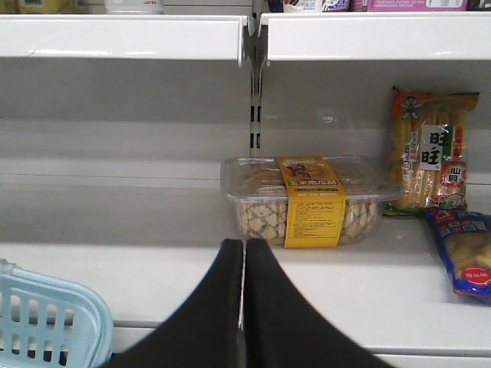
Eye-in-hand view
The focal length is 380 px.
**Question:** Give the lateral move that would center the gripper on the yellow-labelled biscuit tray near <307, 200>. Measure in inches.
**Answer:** To line the gripper up with the yellow-labelled biscuit tray near <307, 200>, it needs to move 3.2 inches right.

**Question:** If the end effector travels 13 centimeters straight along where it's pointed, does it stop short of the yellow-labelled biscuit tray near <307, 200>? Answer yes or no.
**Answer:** yes

